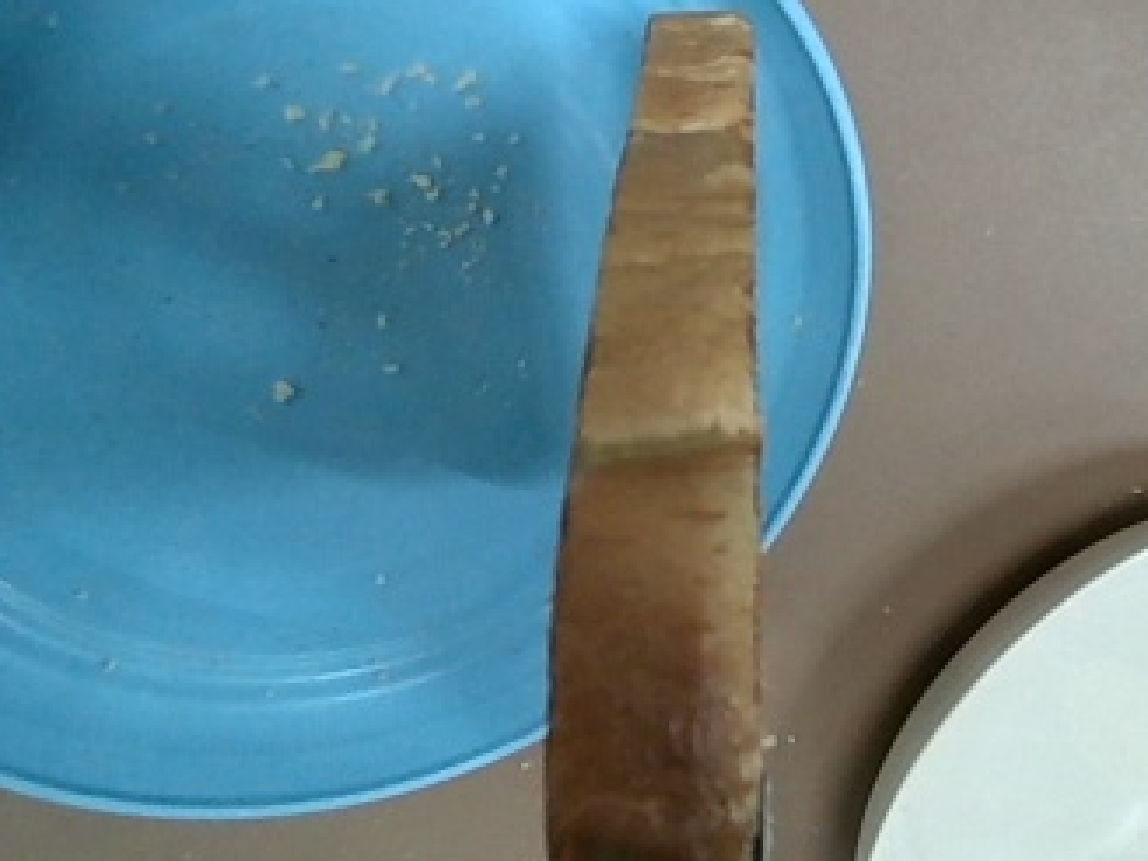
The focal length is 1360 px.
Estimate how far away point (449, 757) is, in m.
0.29
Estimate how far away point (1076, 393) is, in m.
0.36
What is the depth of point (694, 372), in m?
0.12
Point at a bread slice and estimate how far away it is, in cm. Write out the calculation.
Pixel: (656, 677)
Endpoints: (572, 488), (757, 488)
Span in the image = 757 - 572 = 185 px
Physical span ≈ 1.6 cm
Distance from the camera = focal length × physical span / span in the image = 1360 × 1.6 / 185 = 11.8 cm
